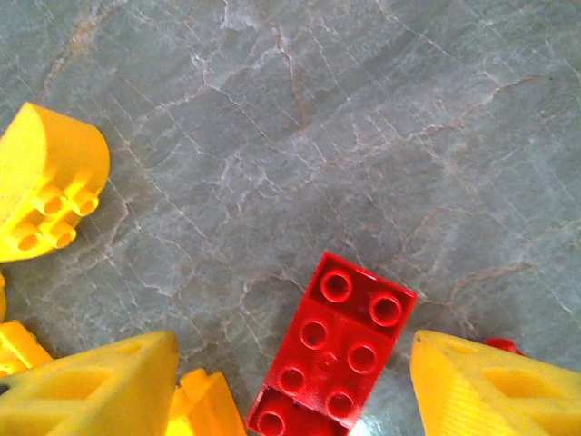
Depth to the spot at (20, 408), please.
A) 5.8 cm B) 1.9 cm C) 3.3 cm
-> A)
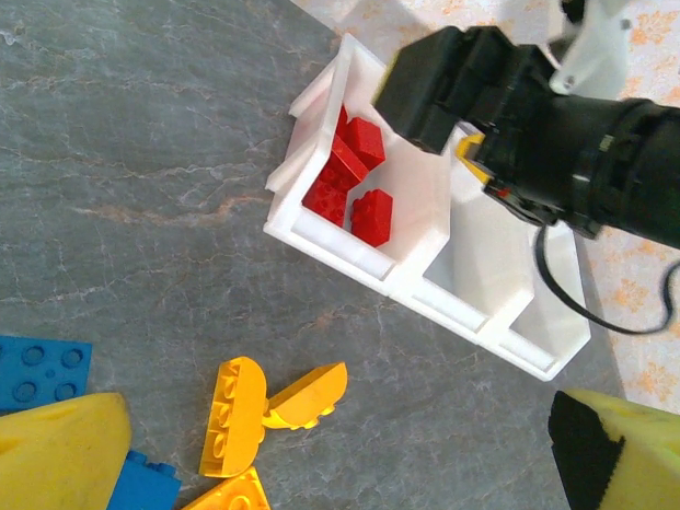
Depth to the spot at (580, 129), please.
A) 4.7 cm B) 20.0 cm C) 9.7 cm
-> B)
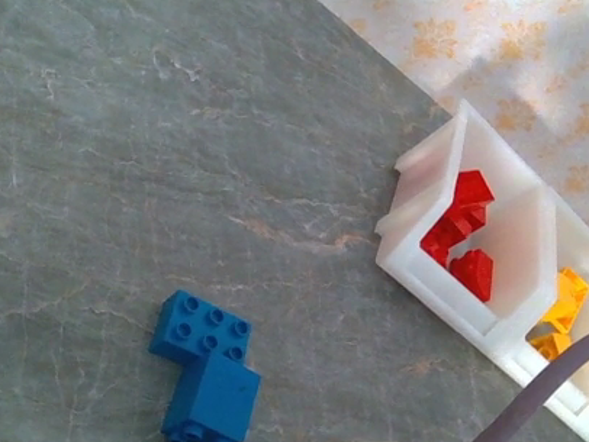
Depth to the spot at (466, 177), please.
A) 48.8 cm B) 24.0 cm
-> A)
